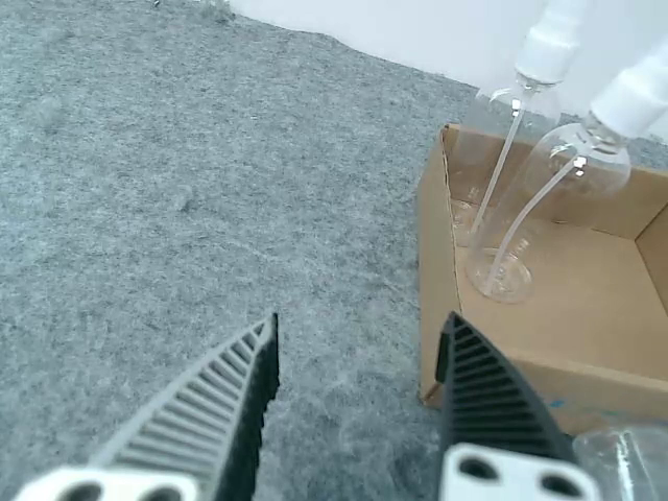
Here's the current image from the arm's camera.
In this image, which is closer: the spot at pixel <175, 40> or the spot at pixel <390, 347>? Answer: The spot at pixel <390, 347>.
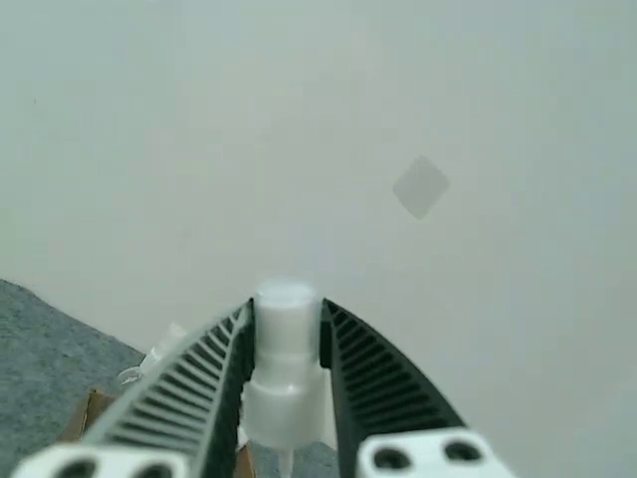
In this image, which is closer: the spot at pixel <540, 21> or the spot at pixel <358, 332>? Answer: The spot at pixel <358, 332>.
